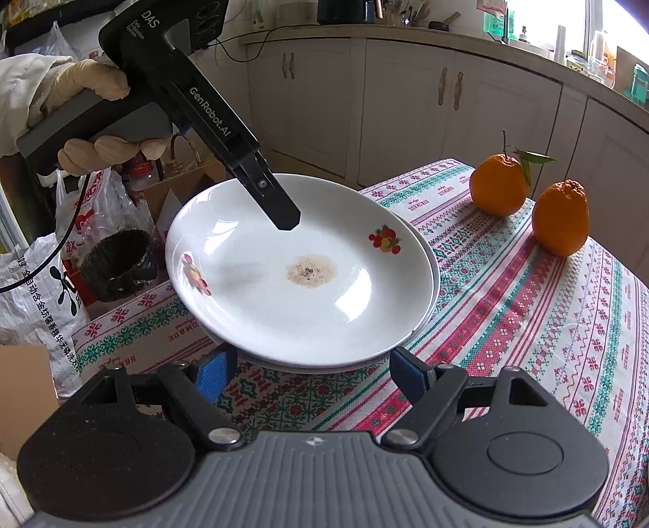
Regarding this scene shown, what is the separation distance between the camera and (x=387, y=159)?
1166 millimetres

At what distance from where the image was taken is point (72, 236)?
854 millimetres

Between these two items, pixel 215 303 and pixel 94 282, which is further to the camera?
pixel 94 282

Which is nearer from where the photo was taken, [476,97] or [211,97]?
[211,97]

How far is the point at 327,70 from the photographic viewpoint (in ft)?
3.639

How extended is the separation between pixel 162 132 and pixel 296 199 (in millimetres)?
115

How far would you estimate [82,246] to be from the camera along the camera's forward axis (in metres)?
0.841

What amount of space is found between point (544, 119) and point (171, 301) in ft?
3.373

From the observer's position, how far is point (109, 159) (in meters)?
0.162

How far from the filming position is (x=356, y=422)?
6.54 inches

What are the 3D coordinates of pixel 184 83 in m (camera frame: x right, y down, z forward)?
(-0.068, -0.103, 0.124)

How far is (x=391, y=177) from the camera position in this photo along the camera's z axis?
1204 mm

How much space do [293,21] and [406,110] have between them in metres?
0.796

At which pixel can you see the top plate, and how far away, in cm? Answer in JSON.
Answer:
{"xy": [300, 268], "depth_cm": 19.5}

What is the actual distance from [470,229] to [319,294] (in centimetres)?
23.3

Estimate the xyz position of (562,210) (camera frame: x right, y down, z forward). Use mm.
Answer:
(281, -78, 249)

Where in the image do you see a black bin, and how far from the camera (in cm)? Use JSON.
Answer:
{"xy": [118, 264], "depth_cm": 83.3}

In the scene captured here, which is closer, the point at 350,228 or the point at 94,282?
the point at 350,228

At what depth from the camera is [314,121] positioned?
1342 mm
